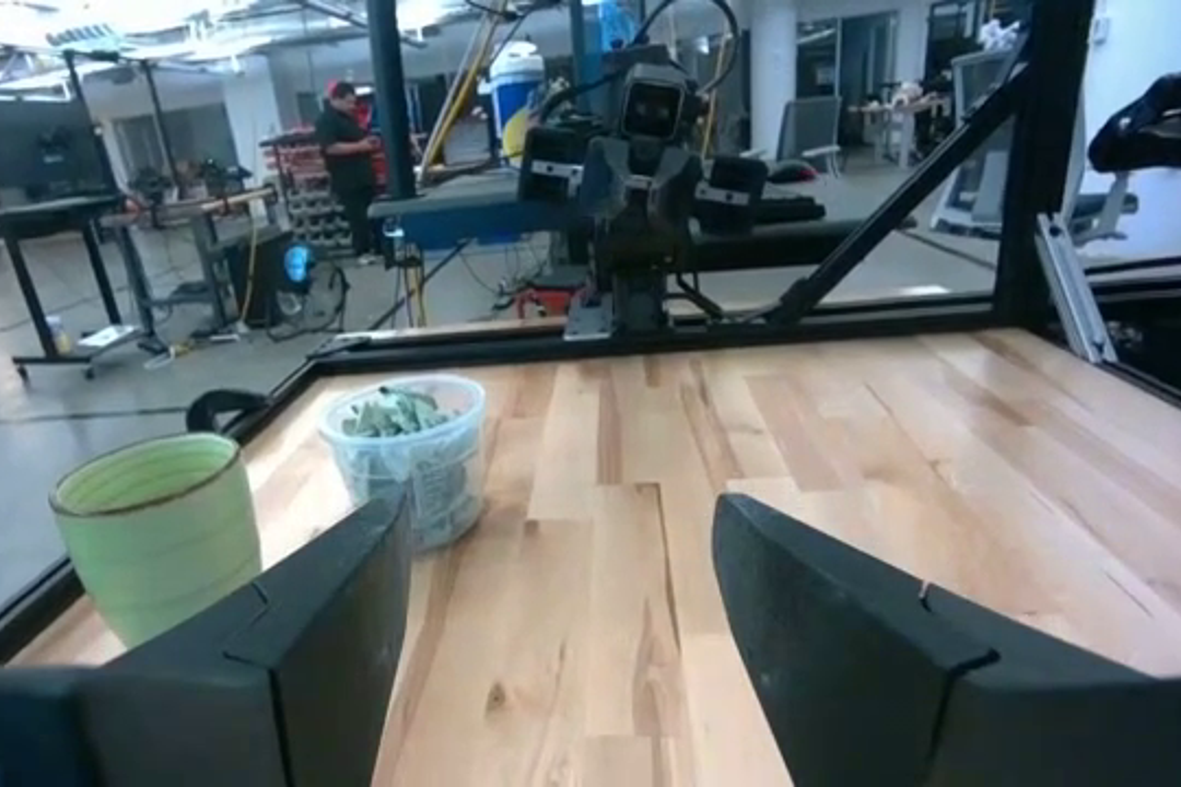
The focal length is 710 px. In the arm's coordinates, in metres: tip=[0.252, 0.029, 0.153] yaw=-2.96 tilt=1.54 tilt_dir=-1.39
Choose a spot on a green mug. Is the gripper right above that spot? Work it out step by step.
Green mug: at (191, 565)
Going straight down, the gripper lands: below the image
Offset right in the image: about -0.152 m
Offset up in the image: about 0.153 m
Image right, in the arm's axes = (cos(yaw), sin(yaw)) = (cos(-2.96), sin(-2.96)) = (-0.984, -0.181)
Image up, in the arm's axes = (-sin(yaw), cos(yaw)) = (0.181, -0.984)
Move = offset right * image right + offset up * image up = -0.152 * (-0.984, -0.181) + 0.153 * (0.181, -0.984) = (0.177, -0.123) m
Target = tip + move = (0.252, 0.029) + (0.177, -0.123) = (0.429, -0.094) m
Distance to move = sqrt(0.177^2 + (-0.123)^2) = 0.216 m
Lined up (within 0.02 m)? 0.216 >= 0.02, so no
